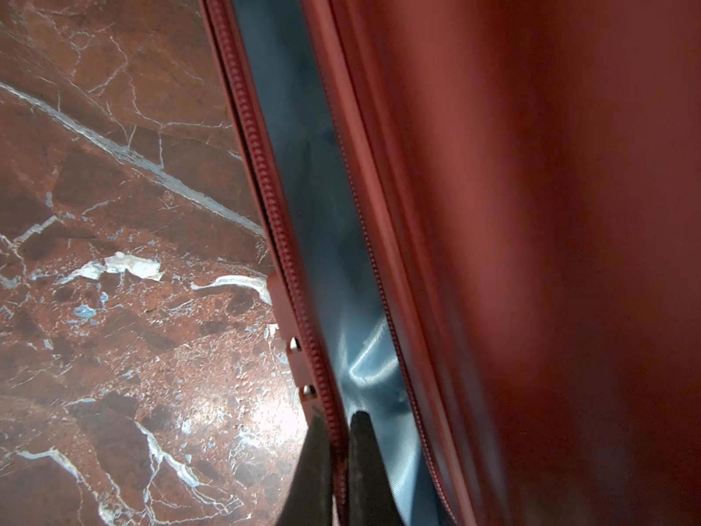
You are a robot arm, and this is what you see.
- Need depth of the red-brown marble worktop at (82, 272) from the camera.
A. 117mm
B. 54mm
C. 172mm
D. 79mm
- C
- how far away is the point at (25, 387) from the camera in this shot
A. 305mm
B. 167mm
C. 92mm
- B
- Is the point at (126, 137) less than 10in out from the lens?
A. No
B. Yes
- B
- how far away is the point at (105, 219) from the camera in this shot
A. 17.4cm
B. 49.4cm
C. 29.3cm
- A
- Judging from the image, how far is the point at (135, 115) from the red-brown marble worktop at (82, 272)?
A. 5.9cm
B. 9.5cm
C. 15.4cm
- B
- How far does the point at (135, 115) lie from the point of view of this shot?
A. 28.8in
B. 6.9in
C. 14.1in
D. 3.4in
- B
